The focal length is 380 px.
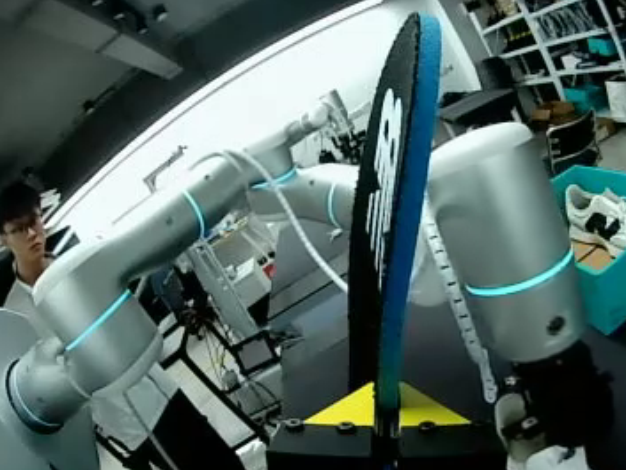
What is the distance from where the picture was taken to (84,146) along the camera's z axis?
4.641 m

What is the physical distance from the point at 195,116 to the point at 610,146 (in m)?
4.812

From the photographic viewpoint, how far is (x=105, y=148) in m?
4.684

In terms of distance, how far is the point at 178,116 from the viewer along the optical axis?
15.081 ft

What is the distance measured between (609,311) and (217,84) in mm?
4881

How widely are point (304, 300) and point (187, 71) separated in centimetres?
428.9

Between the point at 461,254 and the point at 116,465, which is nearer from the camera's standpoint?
the point at 461,254

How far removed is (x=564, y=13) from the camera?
8.128 feet

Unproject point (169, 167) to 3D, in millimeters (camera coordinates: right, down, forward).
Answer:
(-886, -404, 2129)

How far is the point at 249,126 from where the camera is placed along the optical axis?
4647 millimetres

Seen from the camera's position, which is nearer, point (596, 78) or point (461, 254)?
point (461, 254)

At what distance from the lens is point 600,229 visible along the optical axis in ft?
2.001

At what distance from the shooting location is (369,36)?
436.7 cm

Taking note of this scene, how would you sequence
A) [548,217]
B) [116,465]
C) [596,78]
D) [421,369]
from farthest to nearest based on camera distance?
[596,78]
[116,465]
[421,369]
[548,217]

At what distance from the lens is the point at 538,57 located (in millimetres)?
3577

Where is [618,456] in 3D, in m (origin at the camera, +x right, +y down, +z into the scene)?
(0.373, 0.291, 0.292)

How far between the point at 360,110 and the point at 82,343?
4.116 m

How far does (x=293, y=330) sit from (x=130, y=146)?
446.1cm

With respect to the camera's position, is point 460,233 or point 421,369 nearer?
point 460,233

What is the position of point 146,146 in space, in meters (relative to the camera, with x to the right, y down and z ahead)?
(-2.358, -1.211, 4.722)

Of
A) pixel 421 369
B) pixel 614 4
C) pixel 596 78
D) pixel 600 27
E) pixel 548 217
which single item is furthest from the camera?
pixel 596 78

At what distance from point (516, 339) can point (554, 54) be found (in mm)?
4298

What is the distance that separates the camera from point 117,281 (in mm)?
443
